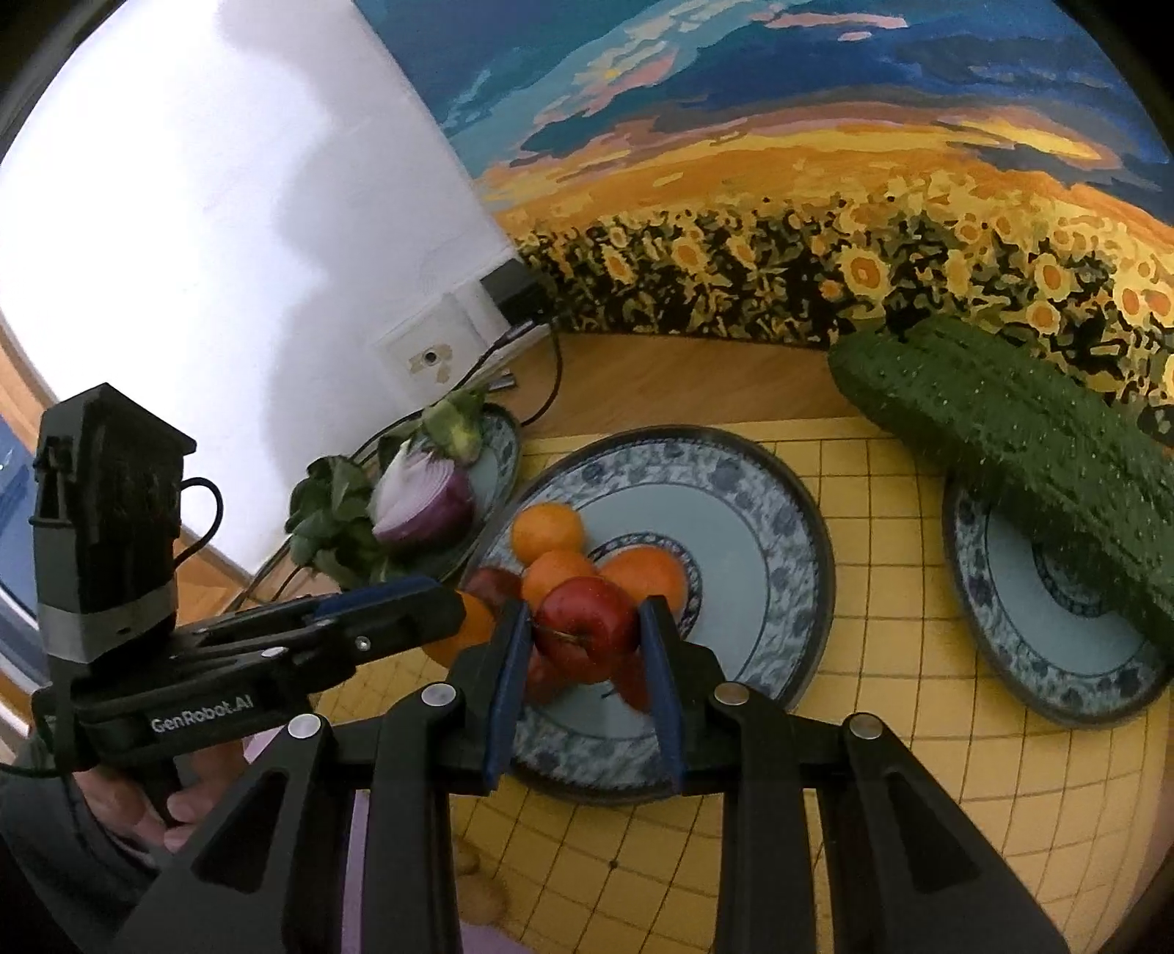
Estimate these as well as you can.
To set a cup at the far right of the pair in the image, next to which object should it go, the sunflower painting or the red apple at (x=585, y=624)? The sunflower painting
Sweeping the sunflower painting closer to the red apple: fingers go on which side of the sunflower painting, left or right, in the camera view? Right
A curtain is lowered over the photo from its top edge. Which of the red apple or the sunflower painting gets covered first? The sunflower painting
